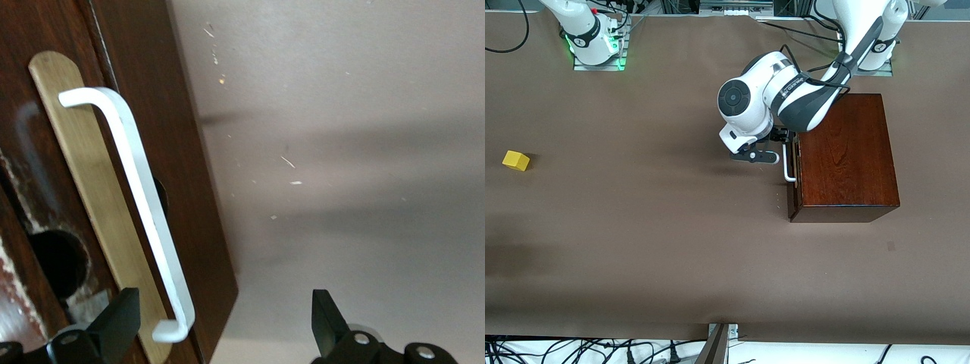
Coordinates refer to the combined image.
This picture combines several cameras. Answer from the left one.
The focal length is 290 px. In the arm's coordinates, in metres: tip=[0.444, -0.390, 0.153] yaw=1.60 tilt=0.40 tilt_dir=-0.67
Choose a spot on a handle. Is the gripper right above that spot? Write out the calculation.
Handle: pixel (144, 220)
Where the gripper would land: (275, 186)
Error right in the image ≈ -0.049 m
Error up in the image ≈ 0.040 m, ignoring height (the point only appears below the landing spot because of the viewpoint)
Image right, in the arm's axes = (cos(yaw), sin(yaw)) = (cos(1.60), sin(1.60)) = (-0.029, 1.000)
Image up, in the arm's axes = (-sin(yaw), cos(yaw)) = (-1.000, -0.029)
Move = error right × image right + error up × image up = -0.049 × (-0.029, 1.000) + 0.040 × (-1.000, -0.029) = (-0.039, -0.050) m
Goal = tip + move = (0.444, -0.390) + (-0.039, -0.050) = (0.405, -0.440) m
Length of the move = √((-0.039)² + (-0.050)²) = 0.063 m
Lined up (within 0.02 m)? 0.063 ≥ 0.02, so no
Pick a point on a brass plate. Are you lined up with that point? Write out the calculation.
Brass plate: pixel (91, 205)
Where the gripper would land: (275, 186)
Error right in the image ≈ -0.077 m
Error up in the image ≈ 0.050 m, ignoring height (the point only appears below the landing spot because of the viewpoint)
Image right, in the arm's axes = (cos(yaw), sin(yaw)) = (cos(1.60), sin(1.60)) = (-0.029, 1.000)
Image up, in the arm's axes = (-sin(yaw), cos(yaw)) = (-1.000, -0.029)
Move = error right × image right + error up × image up = -0.077 × (-0.029, 1.000) + 0.050 × (-1.000, -0.029) = (-0.048, -0.078) m
Goal = tip + move = (0.444, -0.390) + (-0.048, -0.078) = (0.396, -0.468) m
Length of the move = √((-0.048)² + (-0.078)²) = 0.092 m
Lined up (within 0.02 m)? 0.092 ≥ 0.02, so no
